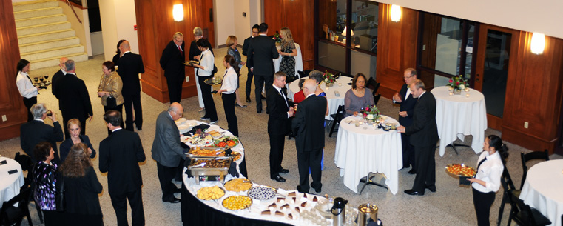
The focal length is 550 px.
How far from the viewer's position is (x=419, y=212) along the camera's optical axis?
723cm

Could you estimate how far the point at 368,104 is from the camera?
8.23 metres

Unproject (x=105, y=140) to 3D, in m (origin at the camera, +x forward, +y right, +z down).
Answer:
(6.07, -1.94, 0.30)

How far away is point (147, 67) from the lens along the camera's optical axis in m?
11.9

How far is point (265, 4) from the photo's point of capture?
1398cm

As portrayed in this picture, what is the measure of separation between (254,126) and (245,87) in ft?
8.29

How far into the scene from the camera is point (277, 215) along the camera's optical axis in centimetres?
579

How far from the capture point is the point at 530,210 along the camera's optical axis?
19.2 feet

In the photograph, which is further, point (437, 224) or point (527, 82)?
point (527, 82)

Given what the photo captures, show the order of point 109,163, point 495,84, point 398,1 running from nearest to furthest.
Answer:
point 109,163, point 398,1, point 495,84

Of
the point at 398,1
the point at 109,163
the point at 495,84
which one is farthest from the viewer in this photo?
the point at 495,84

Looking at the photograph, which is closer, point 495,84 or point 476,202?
point 476,202

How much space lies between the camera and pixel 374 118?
776cm

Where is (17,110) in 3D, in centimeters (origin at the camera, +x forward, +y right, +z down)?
(986, -472, -5)

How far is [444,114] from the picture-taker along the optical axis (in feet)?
28.9

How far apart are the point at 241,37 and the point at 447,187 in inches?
373

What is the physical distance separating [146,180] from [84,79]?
5.98 meters

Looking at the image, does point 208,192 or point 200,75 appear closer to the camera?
point 208,192

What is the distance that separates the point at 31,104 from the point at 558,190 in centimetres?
794

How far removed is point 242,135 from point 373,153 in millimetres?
3066

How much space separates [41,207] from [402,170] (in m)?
5.06

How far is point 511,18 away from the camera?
6707 millimetres

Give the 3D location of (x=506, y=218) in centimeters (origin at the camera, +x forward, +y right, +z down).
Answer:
(705, 287, 134)
